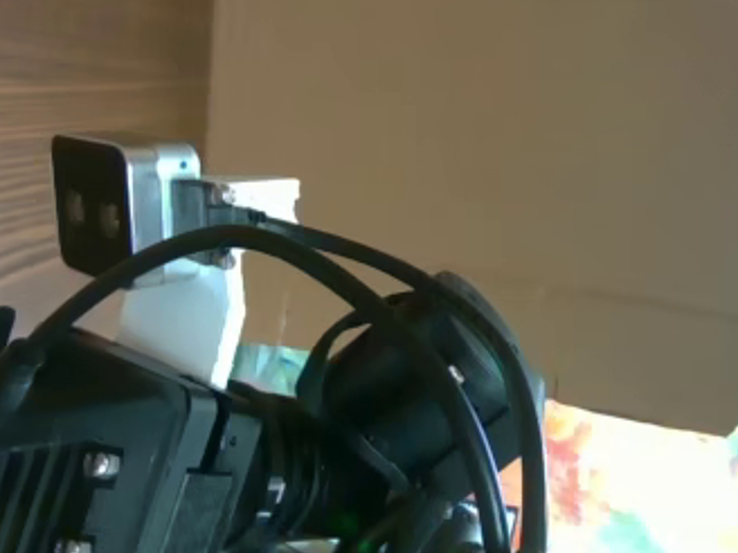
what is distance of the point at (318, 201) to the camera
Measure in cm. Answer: 84.5
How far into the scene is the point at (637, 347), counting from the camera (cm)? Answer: 79.1
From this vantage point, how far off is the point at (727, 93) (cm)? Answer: 68.9
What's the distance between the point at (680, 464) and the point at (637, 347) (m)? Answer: 1.830
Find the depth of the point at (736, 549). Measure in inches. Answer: 93.1
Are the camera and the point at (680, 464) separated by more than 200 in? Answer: no
